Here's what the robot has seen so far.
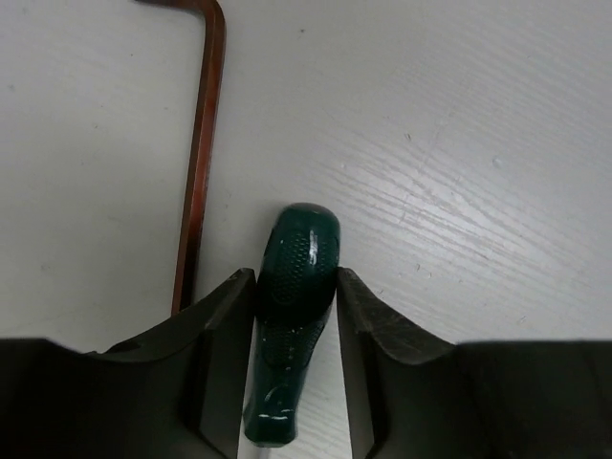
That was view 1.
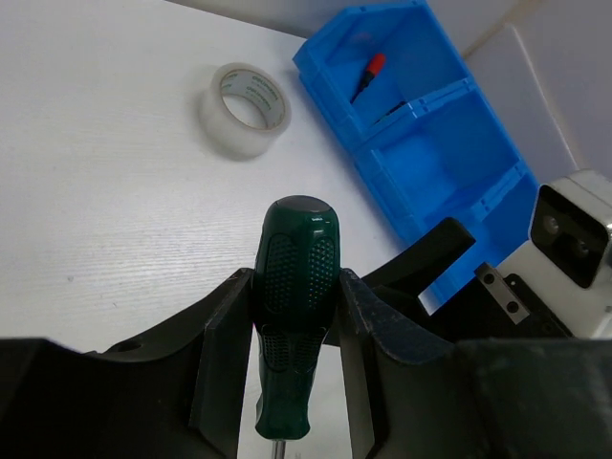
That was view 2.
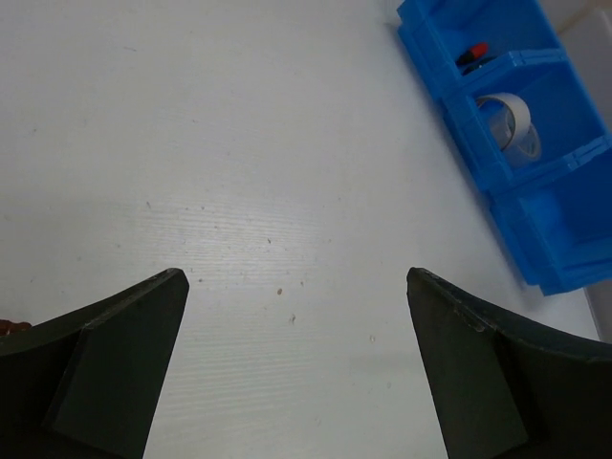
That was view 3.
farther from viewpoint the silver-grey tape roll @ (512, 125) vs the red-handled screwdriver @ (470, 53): the red-handled screwdriver
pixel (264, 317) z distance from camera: 31 cm
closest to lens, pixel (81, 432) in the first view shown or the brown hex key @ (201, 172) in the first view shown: pixel (81, 432) in the first view shown
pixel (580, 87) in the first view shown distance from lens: 16 cm
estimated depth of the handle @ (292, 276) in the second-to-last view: 12 cm
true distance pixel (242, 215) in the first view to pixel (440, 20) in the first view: 12 cm
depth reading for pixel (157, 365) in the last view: 12 cm
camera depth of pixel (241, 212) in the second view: 41 cm
